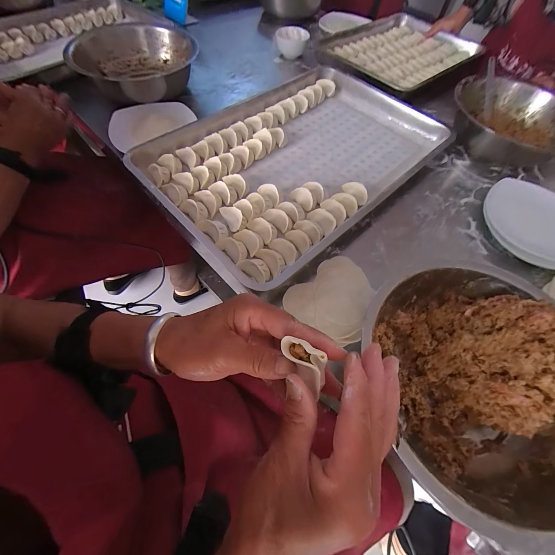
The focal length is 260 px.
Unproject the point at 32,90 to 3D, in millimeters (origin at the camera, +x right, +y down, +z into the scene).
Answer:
(-450, -344, 476)

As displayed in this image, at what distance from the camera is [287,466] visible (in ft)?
0.52

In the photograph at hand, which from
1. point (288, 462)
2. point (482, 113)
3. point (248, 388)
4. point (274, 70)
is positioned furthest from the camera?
point (274, 70)

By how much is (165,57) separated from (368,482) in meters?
1.01

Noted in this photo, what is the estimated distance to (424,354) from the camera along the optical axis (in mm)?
344

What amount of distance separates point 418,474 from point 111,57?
3.586ft

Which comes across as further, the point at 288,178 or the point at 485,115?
the point at 485,115

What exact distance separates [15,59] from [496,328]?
1254 millimetres

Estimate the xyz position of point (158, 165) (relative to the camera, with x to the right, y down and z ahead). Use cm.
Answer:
(-23.3, -21.8, 50.6)

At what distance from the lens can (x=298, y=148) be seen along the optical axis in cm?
59.5

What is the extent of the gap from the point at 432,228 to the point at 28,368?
59.9 centimetres

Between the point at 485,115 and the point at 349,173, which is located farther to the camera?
the point at 485,115

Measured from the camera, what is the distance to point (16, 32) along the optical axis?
0.77 meters

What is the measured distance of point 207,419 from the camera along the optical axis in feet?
1.06

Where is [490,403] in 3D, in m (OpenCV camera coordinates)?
(0.248, 0.147, 0.302)

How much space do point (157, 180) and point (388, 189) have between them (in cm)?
44.4

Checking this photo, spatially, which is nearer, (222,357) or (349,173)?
(222,357)

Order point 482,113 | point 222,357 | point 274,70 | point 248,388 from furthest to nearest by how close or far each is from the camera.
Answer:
point 274,70, point 482,113, point 248,388, point 222,357

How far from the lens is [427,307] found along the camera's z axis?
0.39 m

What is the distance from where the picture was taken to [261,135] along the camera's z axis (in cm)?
57.1

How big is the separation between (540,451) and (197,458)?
0.41m

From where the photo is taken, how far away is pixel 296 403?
0.566 ft

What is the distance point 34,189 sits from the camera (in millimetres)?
532
